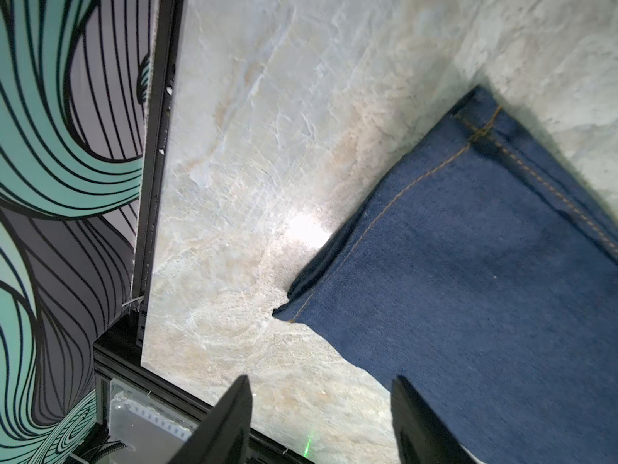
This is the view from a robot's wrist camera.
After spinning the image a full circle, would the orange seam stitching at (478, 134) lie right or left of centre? right
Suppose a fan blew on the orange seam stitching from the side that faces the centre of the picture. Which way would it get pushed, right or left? right
